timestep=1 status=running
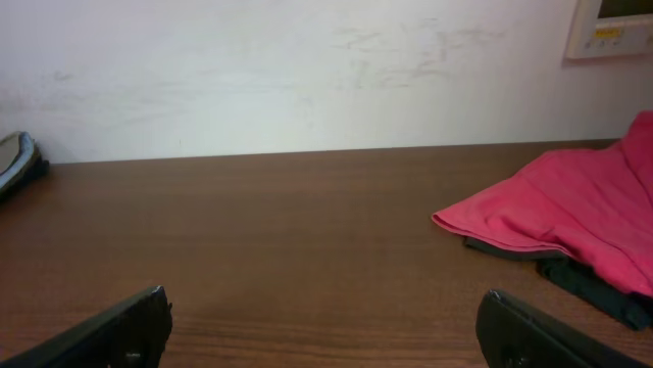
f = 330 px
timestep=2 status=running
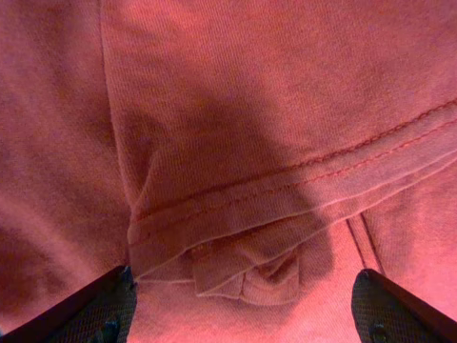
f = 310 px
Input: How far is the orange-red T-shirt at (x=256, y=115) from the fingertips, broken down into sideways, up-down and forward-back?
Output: 0.4 cm to the right, 4.5 cm up and 2.8 cm forward
